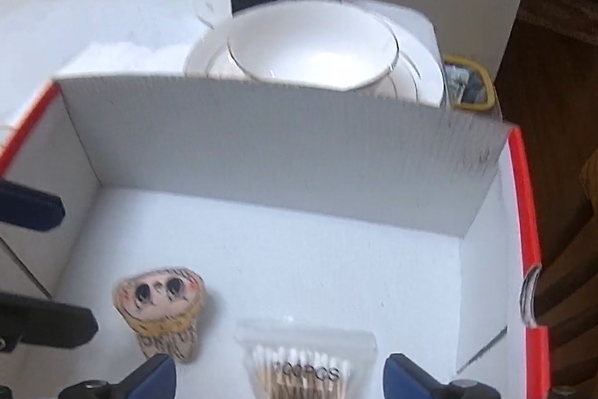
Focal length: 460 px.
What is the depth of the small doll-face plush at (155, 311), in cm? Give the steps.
Real size ≈ 5.0 cm
Opposite edges: (114, 306), (199, 317)
Apparent size = √((199 - 114)² + (317 - 306)²) = 86 px
Distance = focal length · real size / apparent size = 460 · 5.0 / 86 = 26.7 cm
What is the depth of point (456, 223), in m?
0.286
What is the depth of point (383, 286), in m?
0.284
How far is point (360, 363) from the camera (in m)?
0.252
